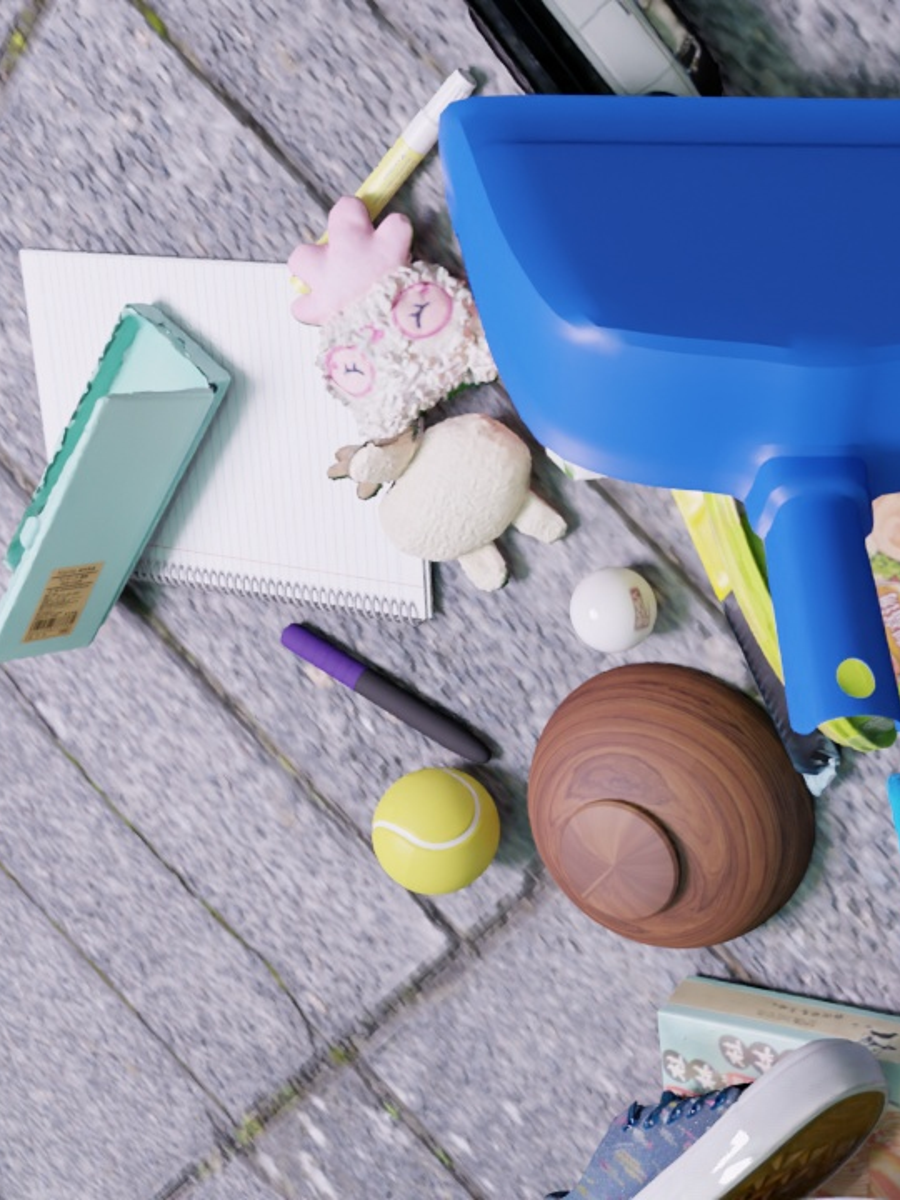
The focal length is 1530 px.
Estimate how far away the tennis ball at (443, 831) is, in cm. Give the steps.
Edges: (370, 831), (500, 831)
Physical size across the line of sight ≈ 6.7 cm
Size in pixels = 500 - 370 = 130 px
Distance = focal length · physical size / size in pixels = 1530 · 6.7 / 130 = 78.9 cm
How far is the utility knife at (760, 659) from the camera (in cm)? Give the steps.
Edges: (679, 490), (832, 784)
Physical size across the line of sight ≈ 15.0 cm
Size in pixels = √((832 - 679)² + (784 - 490)²) = 331 px
Distance = focal length · physical size / size in pixels = 1530 · 15.0 / 331 = 69.3 cm
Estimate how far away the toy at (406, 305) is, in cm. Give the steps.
Edges: (331, 210), (443, 399)
Physical size across the line of sight ≈ 10.1 cm
Size in pixels = √((443 - 331)² + (399 - 210)²) = 220 px
Distance = focal length · physical size / size in pixels = 1530 · 10.1 / 220 = 70.2 cm
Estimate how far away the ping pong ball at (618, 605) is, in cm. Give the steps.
Edges: (568, 610), (658, 610)
Physical size across the line of sight ≈ 4.2 cm
Size in pixels = 658 - 568 = 90 px
Distance = focal length · physical size / size in pixels = 1530 · 4.2 / 90 = 71.4 cm
